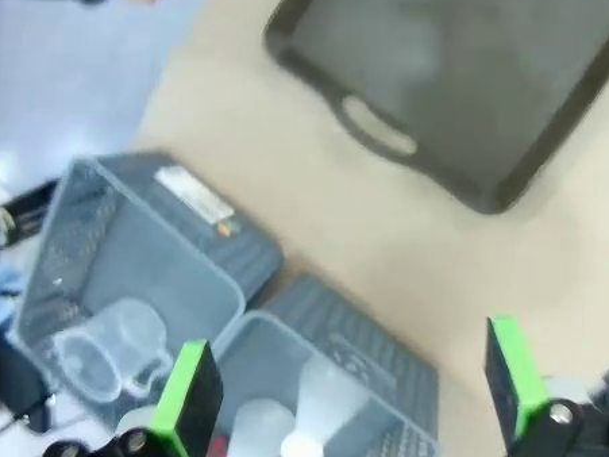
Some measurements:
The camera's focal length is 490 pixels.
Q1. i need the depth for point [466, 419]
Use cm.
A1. 52.6cm.

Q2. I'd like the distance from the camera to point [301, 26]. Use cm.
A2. 45.7cm.

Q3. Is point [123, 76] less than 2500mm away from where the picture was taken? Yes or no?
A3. Yes.

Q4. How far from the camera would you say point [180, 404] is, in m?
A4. 0.109m.

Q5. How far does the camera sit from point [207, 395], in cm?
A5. 12.7cm.

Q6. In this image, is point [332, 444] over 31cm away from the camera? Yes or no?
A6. Yes.

